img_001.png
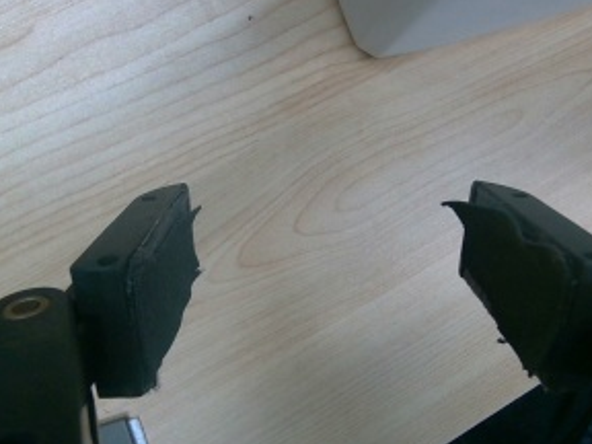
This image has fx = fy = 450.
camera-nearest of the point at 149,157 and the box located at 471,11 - the box located at 471,11
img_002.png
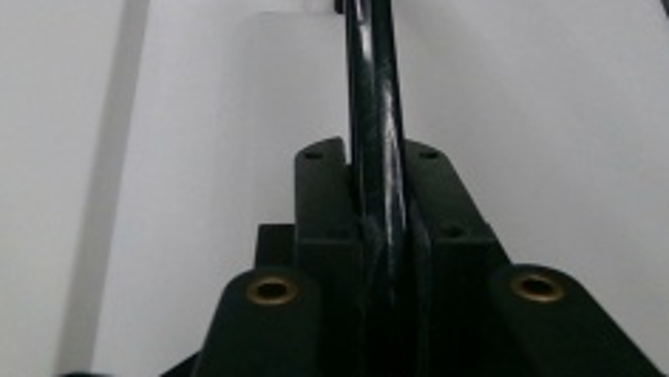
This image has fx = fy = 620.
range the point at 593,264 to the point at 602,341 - 8.4 centimetres
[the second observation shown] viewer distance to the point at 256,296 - 7.1 centimetres
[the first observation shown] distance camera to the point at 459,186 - 21.8 centimetres
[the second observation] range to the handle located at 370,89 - 9.0 centimetres
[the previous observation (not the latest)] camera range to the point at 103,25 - 19.3 centimetres
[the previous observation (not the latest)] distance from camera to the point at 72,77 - 19.2 centimetres
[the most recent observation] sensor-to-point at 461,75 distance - 17.1 centimetres
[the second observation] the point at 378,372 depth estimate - 8.3 centimetres
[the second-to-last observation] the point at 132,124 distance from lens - 19.6 centimetres
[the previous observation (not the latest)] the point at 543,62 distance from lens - 22.1 centimetres
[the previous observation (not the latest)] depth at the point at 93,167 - 19.5 centimetres
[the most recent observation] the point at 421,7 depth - 18.0 centimetres
